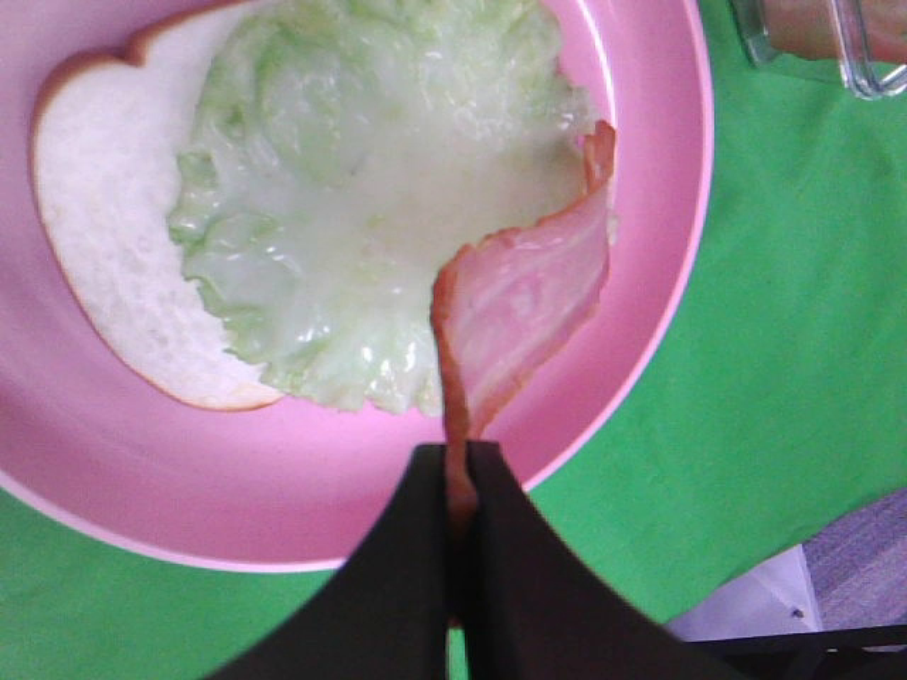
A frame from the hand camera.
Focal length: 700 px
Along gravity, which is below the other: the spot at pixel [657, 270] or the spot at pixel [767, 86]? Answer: spot at pixel [767, 86]
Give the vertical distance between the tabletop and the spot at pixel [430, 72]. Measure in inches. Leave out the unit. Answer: 1.0
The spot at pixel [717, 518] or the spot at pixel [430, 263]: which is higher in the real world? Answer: spot at pixel [430, 263]
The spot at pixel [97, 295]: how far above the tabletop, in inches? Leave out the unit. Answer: 0.9
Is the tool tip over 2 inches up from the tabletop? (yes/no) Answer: Yes
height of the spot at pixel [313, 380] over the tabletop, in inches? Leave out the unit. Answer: 1.0
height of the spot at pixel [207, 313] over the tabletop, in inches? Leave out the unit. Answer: 0.9
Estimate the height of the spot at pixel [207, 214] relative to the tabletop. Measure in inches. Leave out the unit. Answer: 1.0
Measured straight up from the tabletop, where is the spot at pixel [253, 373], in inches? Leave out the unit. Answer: 0.9
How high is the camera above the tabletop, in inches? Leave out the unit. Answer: 7.8
